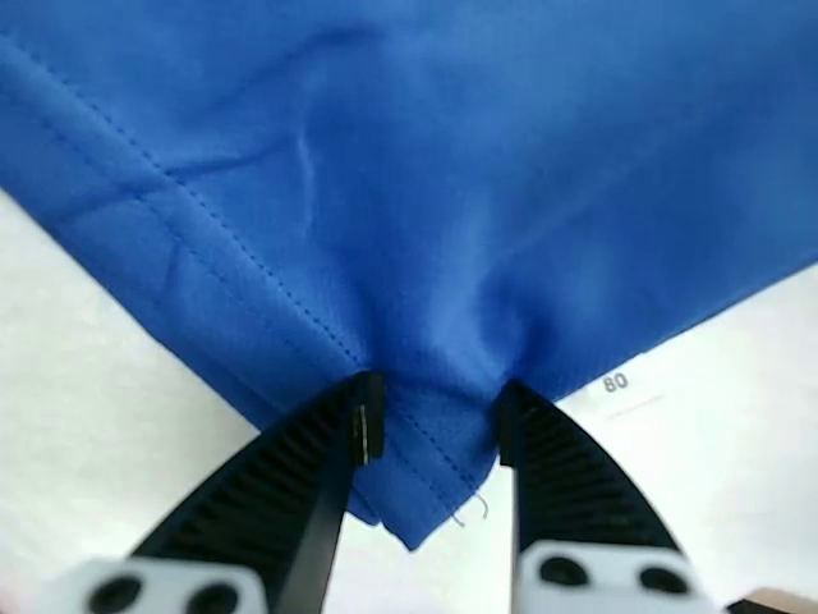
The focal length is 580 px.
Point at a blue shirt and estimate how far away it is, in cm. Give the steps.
Position in the image: (422, 230)
Edges: (92, 273), (789, 273)
Size in the image = 789 - 92 = 697 px
Physical size ≈ 13.8 cm
Depth = focal length · physical size / size in the image = 580 · 13.8 / 697 = 11.5 cm
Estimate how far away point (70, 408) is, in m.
0.129
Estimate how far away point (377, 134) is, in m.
0.106
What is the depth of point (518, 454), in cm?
10.1
